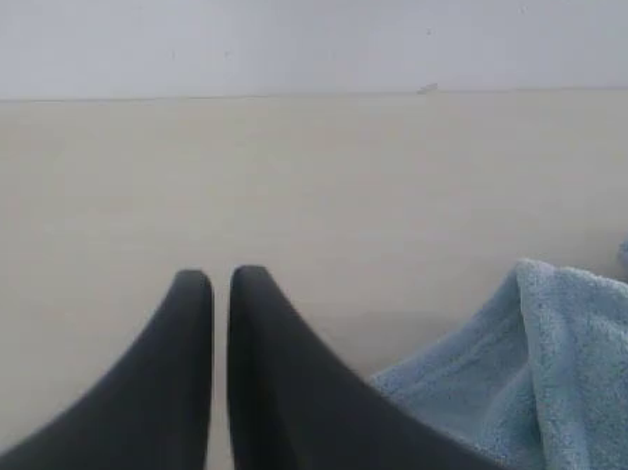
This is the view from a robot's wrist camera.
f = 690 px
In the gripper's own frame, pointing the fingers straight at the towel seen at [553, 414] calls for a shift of 16.0 centimeters right and 16.1 centimeters down.
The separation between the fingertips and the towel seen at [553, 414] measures 28.8 centimeters.
